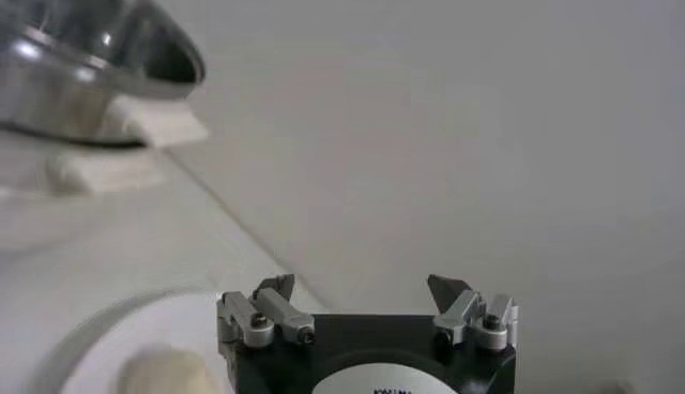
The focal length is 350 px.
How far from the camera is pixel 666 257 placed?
495 mm

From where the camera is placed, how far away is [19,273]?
0.965ft

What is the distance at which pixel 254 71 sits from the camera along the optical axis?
55.3 centimetres

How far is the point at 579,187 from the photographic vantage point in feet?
1.631

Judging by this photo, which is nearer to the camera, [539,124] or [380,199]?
[539,124]

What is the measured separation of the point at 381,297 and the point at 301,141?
299 mm

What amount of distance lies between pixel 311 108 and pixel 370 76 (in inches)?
4.09

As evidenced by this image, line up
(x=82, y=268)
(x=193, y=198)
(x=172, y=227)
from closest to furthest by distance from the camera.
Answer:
(x=82, y=268) → (x=172, y=227) → (x=193, y=198)

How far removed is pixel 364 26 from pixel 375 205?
271 millimetres

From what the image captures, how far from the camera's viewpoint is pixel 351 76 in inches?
20.90

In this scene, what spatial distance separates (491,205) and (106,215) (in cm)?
50.9

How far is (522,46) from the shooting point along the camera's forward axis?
0.473m

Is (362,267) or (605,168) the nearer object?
(605,168)

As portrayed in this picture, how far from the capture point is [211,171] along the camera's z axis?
2.012 feet

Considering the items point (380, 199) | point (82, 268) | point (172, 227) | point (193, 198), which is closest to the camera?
point (82, 268)

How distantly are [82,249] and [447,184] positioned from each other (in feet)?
1.527

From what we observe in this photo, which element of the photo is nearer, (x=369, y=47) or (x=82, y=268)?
(x=82, y=268)

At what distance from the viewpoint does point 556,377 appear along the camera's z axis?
574mm

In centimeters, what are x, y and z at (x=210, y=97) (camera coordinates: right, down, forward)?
(-22.6, -16.6, 57.8)

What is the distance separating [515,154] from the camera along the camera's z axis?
506 millimetres

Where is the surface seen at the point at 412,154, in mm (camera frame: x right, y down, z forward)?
(101, -67, 538)

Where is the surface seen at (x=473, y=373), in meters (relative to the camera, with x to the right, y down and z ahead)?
(0.049, 0.067, 0.133)

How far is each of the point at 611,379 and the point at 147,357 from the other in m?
0.665
